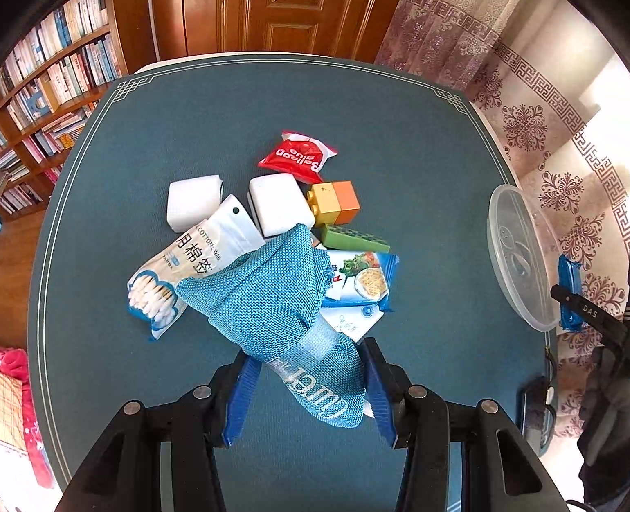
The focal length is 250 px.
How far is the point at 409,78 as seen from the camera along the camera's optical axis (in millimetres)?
403

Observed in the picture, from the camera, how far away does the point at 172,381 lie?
0.17m

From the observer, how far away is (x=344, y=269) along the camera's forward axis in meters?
0.19

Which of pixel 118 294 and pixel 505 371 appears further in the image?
pixel 505 371

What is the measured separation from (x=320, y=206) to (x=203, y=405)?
184mm

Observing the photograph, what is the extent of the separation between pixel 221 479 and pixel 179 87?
511 millimetres

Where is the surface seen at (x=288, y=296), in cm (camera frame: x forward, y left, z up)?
(9.2, 1.0, -1.5)

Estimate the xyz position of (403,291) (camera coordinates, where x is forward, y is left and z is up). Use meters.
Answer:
(0.238, -0.089, -0.034)

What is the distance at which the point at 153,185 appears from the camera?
231mm

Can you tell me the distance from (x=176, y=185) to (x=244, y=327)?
0.596 ft

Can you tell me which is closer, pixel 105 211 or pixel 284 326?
pixel 284 326

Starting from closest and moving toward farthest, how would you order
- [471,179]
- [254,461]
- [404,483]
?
[404,483]
[254,461]
[471,179]

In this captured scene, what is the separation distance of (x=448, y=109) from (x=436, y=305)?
400mm

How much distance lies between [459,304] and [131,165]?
0.42m

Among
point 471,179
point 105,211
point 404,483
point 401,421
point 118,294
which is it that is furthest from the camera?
point 471,179

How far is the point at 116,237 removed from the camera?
20.4 centimetres

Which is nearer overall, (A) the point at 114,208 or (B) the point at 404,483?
(B) the point at 404,483

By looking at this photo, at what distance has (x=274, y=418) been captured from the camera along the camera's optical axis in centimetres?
17.7

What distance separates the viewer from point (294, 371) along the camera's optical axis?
9.4 cm

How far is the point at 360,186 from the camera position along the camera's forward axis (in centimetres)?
27.2

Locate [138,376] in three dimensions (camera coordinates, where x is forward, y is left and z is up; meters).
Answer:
(0.164, 0.158, -0.104)

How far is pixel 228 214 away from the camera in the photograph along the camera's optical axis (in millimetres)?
188

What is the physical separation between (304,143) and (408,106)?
0.25 m
